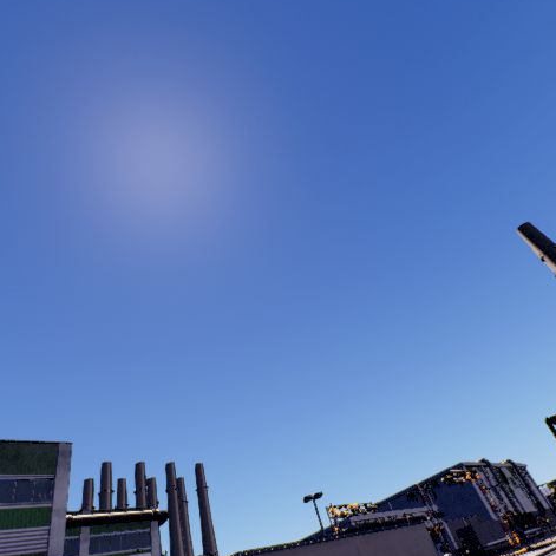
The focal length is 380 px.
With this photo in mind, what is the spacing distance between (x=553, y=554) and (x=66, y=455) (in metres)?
34.3

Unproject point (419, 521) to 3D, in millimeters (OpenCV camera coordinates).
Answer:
(9218, 16111, 24891)

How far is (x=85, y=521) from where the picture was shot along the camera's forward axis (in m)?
37.8

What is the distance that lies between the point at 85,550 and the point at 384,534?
32880 mm

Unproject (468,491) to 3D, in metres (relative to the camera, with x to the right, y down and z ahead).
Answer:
(38.50, 44.00, 77.86)

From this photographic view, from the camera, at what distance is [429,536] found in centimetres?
2441

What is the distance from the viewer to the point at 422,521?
2498 cm

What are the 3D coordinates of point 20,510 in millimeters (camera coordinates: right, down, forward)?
(-16908, 15302, 23625)

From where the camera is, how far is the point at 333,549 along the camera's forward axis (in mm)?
18988

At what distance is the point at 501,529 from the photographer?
56.7m

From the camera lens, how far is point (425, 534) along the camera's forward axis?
24.3m

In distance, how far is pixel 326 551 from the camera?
61.1 feet

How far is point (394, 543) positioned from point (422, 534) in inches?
128

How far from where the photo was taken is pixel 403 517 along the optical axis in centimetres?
6991

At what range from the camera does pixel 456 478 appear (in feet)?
145
